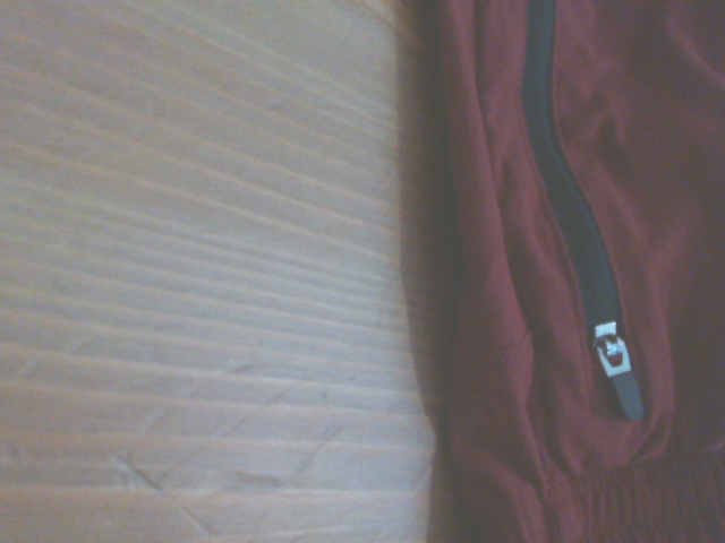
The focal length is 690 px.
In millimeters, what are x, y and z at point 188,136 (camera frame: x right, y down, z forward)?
(-26, -21, 105)

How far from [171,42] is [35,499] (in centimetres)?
6.7

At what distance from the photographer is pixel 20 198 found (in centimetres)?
8.7

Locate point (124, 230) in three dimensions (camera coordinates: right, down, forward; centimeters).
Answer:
(-3.3, -0.6, 9.6)

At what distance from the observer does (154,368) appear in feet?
0.32

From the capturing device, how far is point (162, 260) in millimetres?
100

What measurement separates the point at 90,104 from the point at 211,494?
58 millimetres

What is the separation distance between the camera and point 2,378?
0.281 ft

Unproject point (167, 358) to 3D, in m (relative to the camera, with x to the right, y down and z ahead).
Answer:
(-0.028, 0.012, 0.099)

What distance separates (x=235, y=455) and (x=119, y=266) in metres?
0.03

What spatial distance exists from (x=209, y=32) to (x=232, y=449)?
65mm

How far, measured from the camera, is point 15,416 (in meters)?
0.09

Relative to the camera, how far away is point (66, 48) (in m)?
0.09

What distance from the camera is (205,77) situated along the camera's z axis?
4.24 inches

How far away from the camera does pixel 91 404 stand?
0.09 meters

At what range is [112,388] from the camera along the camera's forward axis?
3.68 inches

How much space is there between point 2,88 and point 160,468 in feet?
0.18
